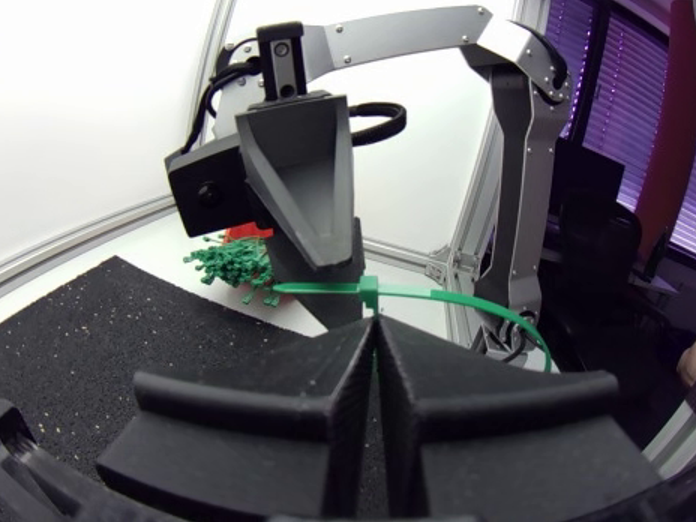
Query: Which is closer to the camera if you compare point (596, 291) and point (507, 335)?
Result: Point (507, 335)
Query: So how much further back is point (588, 90) than point (125, 293), then?
Result: Approx. 52.7 inches
Query: Which of these two is further from the camera: point (155, 326), point (182, 167)?
Result: Point (155, 326)
Query: Find the distance between point (341, 206) and the camera.
Result: Approx. 4.5 inches
